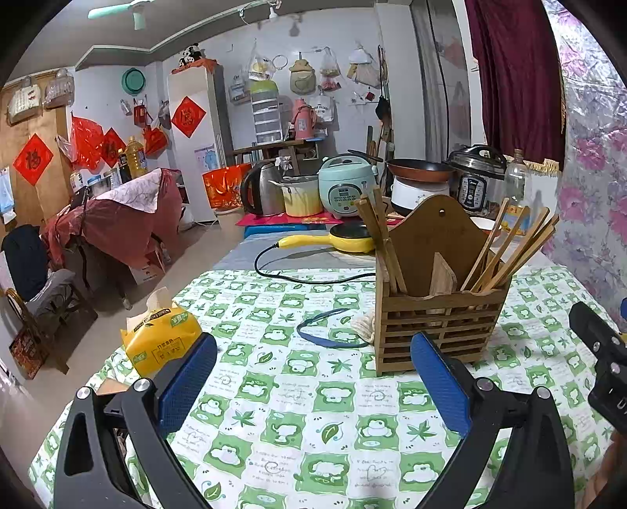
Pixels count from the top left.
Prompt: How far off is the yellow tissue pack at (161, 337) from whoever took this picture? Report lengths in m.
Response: 0.260

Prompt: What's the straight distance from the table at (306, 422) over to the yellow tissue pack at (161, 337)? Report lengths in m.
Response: 0.209

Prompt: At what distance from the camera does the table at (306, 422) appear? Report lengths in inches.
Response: 8.4

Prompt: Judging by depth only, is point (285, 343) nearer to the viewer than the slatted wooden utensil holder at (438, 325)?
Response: No

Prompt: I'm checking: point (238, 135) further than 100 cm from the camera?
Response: Yes

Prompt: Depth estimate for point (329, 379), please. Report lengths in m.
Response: 0.266

